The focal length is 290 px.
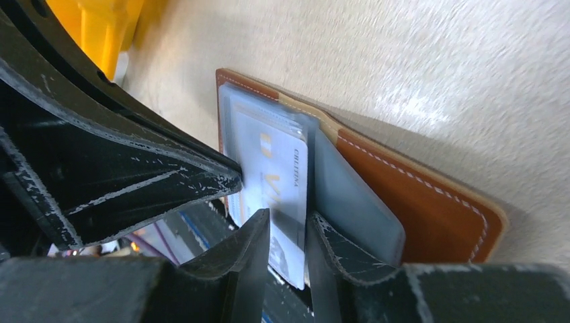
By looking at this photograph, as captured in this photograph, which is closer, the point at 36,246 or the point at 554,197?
the point at 554,197

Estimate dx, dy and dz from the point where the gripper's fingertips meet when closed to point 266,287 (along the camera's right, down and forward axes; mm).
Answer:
(-16, 66, 73)

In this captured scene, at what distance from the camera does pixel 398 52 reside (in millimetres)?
91

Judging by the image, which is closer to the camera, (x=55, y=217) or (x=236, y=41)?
(x=55, y=217)

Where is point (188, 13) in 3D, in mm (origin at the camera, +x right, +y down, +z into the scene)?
(-65, -97, 185)

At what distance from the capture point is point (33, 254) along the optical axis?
0.11 metres

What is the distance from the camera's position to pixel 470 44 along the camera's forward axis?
76mm

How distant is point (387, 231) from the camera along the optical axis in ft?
0.33

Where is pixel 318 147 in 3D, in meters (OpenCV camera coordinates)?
(0.011, -0.007, 0.120)

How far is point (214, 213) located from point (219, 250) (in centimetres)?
17.6

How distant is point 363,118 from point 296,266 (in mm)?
83

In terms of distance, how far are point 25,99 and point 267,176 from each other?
0.10 meters

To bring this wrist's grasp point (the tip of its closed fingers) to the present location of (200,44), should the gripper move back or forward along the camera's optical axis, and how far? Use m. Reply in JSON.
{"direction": "forward", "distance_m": 0.037}

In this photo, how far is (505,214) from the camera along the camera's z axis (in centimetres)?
8.3

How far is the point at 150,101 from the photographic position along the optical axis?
1.008 feet

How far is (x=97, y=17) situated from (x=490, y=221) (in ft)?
0.83

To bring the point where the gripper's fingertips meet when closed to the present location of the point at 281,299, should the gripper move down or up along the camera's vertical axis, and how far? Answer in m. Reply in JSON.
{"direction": "down", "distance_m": 0.069}

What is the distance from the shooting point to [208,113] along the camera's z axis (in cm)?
20.9

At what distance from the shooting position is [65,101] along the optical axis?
0.10 m

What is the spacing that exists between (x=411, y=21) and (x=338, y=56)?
1.17 inches

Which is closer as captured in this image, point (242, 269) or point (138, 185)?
point (242, 269)

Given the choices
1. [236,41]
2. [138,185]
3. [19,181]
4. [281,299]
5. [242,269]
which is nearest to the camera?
[242,269]

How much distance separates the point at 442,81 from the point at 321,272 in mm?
65

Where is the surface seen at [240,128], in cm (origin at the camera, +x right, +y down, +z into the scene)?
(-2.6, -1.9, 15.2)

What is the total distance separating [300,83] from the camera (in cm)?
12.9

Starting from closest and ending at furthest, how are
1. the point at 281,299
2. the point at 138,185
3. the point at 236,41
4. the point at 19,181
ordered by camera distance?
the point at 19,181 → the point at 138,185 → the point at 236,41 → the point at 281,299

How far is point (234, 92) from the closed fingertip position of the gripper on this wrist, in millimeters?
70
